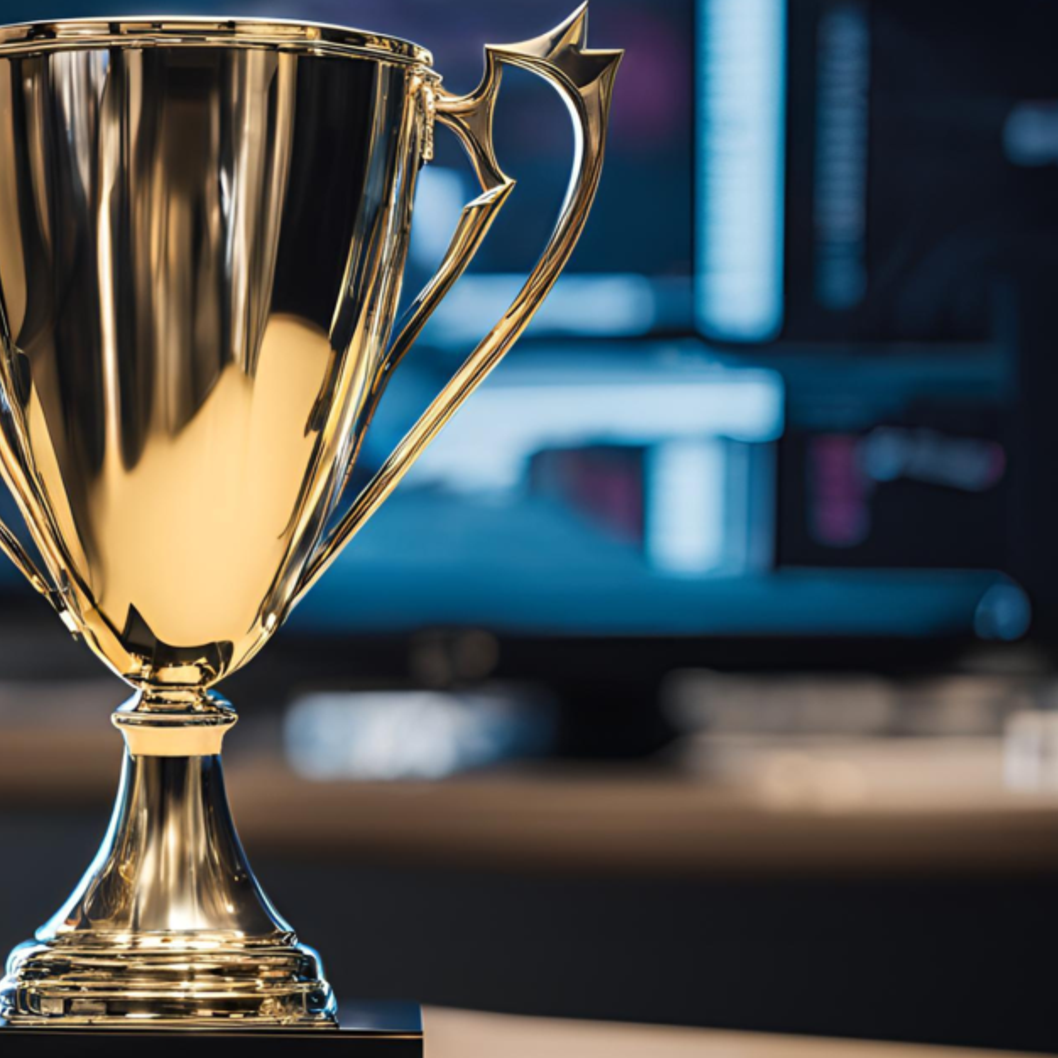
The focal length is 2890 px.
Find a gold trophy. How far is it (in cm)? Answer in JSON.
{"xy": [169, 394], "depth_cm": 71.8}
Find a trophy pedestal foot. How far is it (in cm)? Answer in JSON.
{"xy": [166, 982], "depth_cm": 71.5}
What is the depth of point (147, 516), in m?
0.729
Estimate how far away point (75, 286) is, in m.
0.716
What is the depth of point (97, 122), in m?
0.703
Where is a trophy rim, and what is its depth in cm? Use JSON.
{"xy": [174, 36], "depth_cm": 70.0}
